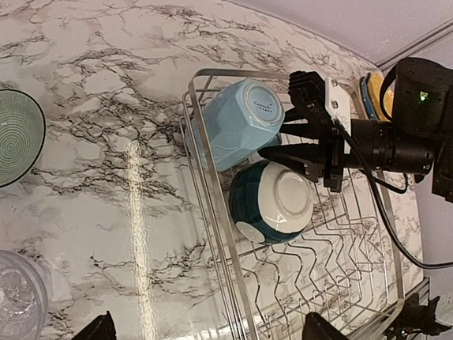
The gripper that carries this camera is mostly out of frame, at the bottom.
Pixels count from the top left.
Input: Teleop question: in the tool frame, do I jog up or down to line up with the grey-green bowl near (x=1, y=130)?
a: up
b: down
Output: a
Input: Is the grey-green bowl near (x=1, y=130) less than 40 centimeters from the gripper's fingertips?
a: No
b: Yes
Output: b
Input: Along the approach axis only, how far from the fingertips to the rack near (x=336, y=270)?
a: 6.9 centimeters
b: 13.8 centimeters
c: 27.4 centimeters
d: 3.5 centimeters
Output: c
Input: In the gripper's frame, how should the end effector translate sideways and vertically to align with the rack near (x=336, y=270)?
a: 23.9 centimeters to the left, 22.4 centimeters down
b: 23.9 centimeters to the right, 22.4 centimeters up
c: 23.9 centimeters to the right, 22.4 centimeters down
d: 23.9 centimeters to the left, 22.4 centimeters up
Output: c
